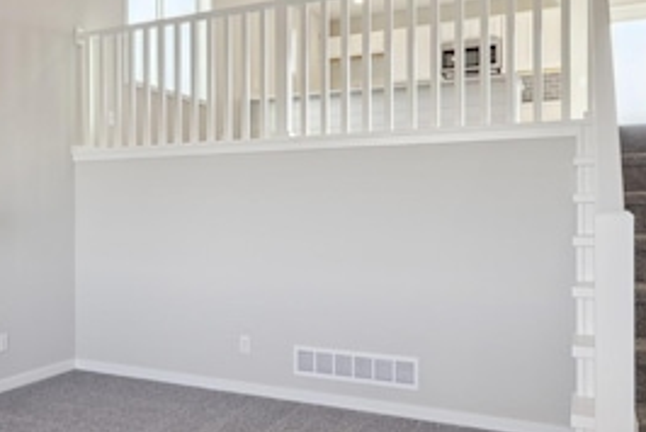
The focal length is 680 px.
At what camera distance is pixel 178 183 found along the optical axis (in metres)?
4.49

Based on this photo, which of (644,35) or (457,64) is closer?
(457,64)

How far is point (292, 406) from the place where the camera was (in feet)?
13.4

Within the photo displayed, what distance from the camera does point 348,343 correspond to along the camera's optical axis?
412 centimetres

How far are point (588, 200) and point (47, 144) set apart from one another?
3.35 m

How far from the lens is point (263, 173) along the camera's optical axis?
14.1 feet

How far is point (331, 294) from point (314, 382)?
55cm

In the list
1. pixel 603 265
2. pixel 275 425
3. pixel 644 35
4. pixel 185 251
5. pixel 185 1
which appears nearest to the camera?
pixel 603 265

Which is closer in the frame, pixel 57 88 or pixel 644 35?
pixel 57 88

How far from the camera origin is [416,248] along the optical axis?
4002 mm

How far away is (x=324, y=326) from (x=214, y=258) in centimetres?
85

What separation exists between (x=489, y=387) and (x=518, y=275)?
0.63 metres

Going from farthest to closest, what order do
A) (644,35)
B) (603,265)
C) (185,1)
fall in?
(644,35), (185,1), (603,265)

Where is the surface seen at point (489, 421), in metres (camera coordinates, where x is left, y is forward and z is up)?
(-0.85, 3.87, -1.11)

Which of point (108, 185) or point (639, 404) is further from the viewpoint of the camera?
point (108, 185)

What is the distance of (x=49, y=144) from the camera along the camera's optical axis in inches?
176

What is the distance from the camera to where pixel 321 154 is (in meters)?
4.17

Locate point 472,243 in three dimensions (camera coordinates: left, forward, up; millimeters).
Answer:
(-774, 3912, -154)

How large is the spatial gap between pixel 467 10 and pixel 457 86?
354cm

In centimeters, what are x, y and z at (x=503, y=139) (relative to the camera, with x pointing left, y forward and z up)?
(-93, 387, 41)

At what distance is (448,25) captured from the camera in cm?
737

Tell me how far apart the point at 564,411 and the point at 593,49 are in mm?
1900

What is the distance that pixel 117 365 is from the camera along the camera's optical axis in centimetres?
462
